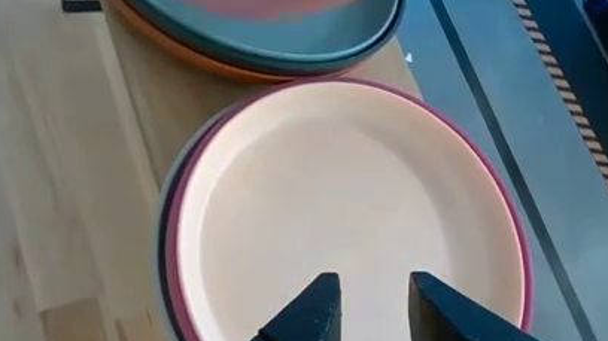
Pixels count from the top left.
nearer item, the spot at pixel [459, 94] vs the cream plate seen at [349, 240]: the cream plate seen at [349, 240]
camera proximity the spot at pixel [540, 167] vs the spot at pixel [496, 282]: the spot at pixel [496, 282]
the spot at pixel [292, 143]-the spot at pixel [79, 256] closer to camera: the spot at pixel [292, 143]
